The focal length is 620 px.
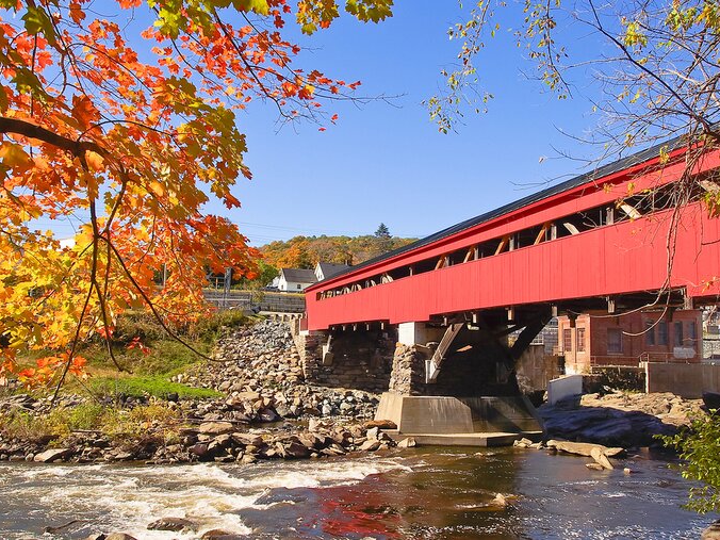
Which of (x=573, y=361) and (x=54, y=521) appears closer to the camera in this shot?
(x=54, y=521)

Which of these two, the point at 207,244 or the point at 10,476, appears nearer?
the point at 207,244

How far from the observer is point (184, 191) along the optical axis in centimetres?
273

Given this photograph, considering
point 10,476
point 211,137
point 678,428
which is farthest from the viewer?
point 678,428

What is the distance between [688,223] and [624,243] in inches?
40.6

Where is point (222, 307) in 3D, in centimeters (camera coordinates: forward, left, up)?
(3205, 715, -193)

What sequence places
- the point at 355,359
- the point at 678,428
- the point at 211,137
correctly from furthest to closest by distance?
the point at 355,359, the point at 678,428, the point at 211,137

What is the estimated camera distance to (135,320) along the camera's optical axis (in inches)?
1052

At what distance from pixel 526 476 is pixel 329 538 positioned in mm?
4914

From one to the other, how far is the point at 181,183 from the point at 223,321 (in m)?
27.9

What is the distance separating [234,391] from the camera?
21.4 m

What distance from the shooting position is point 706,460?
5.08 m

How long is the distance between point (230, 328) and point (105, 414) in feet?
54.5

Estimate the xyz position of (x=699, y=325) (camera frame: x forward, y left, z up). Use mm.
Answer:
(27261, -15072, -2461)

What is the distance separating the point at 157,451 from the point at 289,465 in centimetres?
255

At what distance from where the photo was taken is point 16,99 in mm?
3056

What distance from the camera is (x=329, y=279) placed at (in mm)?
23949

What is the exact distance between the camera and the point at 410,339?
628 inches

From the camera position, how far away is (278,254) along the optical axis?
231ft

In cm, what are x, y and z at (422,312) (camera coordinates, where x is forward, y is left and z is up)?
(1556, -158, -108)

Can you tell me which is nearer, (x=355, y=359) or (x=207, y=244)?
(x=207, y=244)

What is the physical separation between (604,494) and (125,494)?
6.89m

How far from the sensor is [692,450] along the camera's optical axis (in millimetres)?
5556
